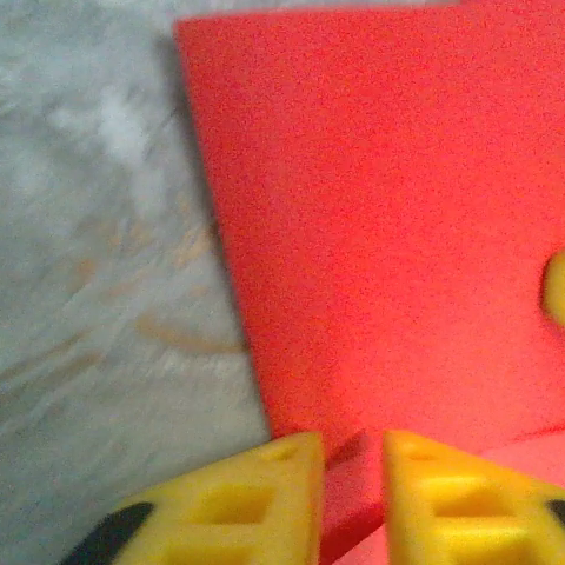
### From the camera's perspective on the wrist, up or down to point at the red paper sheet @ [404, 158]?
up

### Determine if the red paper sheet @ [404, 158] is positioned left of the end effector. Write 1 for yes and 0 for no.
0

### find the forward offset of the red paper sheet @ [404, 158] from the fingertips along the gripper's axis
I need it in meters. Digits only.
0.018

